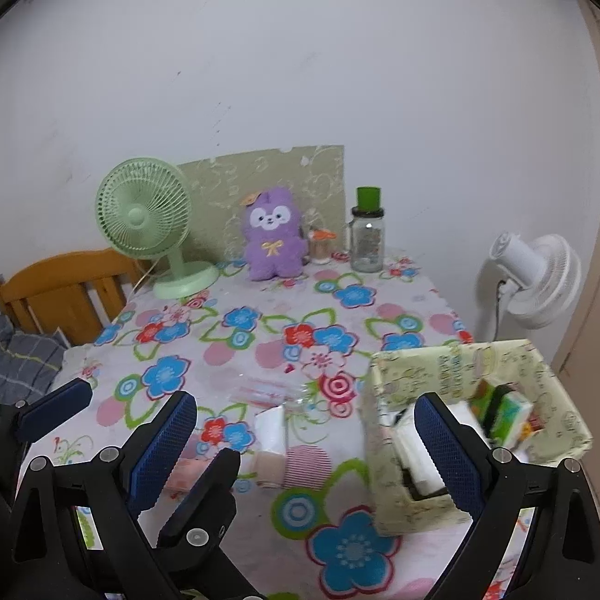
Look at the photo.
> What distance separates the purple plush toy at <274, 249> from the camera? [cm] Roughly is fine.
around 60 cm
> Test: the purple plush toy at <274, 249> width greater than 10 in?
no
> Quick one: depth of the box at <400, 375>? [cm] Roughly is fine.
around 27 cm
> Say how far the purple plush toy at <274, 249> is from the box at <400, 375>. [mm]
around 417 mm
